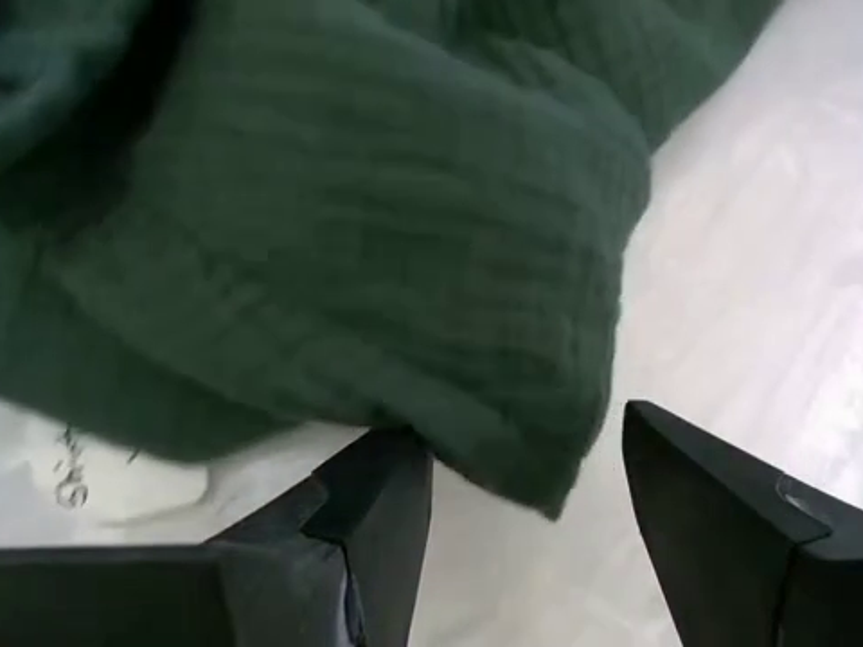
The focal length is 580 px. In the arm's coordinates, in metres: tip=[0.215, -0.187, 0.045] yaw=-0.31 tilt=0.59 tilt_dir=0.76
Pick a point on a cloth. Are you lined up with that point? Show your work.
Cloth: pixel (266, 209)
Spot straight below the gripper: (459, 427)
Gap right in the picture ~ -0.048 m
Gap up in the picture ~ 0.038 m
Picture right, in the arm's axes = (cos(yaw), sin(yaw)) = (cos(-0.31), sin(-0.31)) = (0.952, -0.305)
Picture up, in the arm's axes = (-sin(yaw), cos(yaw)) = (0.305, 0.952)
Move = gap right * picture right + gap up * picture up = -0.048 * (0.952, -0.305) + 0.038 * (0.305, 0.952) = (-0.034, 0.051) m
New position = tip + move = (0.215, -0.187) + (-0.034, 0.051) = (0.181, -0.136) m
Distance to move = sqrt((-0.034)**2 + 0.051**2) = 0.061 m
Lined up (within 0.02 m)? 0.061 >= 0.02, so no
